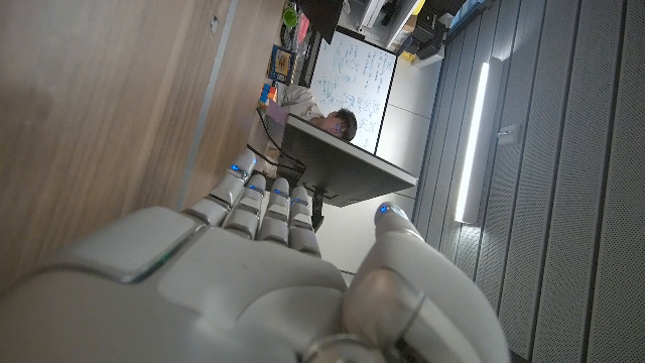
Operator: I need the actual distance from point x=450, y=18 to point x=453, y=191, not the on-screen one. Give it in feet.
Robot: 5.4 ft
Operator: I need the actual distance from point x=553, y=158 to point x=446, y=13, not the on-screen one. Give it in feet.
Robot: 5.6 ft
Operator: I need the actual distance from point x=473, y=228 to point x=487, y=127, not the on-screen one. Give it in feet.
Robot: 2.5 ft
